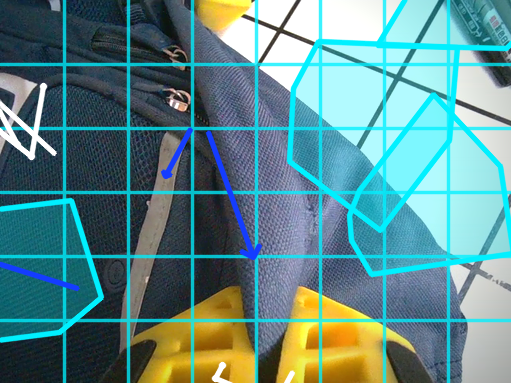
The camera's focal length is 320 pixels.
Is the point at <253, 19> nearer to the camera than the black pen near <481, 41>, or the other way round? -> The black pen near <481, 41>, by the look of it.
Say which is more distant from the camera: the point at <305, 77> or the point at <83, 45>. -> It's the point at <305, 77>.
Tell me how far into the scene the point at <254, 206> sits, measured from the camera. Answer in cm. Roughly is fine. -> Roughly 8 cm from the viewpoint.
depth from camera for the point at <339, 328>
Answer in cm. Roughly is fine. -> Roughly 7 cm.
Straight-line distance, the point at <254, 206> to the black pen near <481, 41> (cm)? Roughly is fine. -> Best guess: 24 cm.
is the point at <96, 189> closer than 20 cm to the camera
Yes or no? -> yes
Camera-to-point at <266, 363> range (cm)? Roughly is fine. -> About 6 cm.
